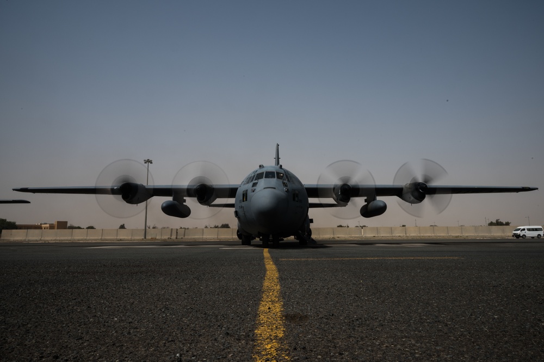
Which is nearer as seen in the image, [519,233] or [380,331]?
[380,331]

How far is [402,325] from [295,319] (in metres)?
0.74

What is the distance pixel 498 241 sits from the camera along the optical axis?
79.3 ft

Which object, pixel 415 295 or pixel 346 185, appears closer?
pixel 415 295

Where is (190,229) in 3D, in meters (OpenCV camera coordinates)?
(-11.64, 7.01, 47.78)

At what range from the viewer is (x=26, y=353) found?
1.81 metres

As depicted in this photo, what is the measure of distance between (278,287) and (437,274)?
249cm

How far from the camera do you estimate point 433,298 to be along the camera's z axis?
10.4 feet

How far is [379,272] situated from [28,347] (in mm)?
4392

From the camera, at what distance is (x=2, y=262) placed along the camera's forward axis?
732 centimetres

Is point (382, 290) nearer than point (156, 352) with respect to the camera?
No

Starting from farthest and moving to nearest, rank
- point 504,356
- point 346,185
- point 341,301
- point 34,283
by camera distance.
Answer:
point 346,185, point 34,283, point 341,301, point 504,356

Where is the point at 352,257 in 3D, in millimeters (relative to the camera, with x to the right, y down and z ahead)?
(1861, 1779, 7742)

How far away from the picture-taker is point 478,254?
892 centimetres

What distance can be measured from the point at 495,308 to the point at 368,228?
4488cm

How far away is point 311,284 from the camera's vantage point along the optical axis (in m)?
3.94

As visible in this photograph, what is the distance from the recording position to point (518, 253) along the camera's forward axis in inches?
377

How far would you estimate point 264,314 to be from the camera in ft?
8.44

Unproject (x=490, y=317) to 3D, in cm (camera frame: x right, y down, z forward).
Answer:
(162, 101, 248)

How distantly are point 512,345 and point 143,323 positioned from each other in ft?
7.63

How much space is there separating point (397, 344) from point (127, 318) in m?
1.92

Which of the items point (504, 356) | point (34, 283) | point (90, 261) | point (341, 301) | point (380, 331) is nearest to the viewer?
point (504, 356)

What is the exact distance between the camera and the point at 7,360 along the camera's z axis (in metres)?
1.71
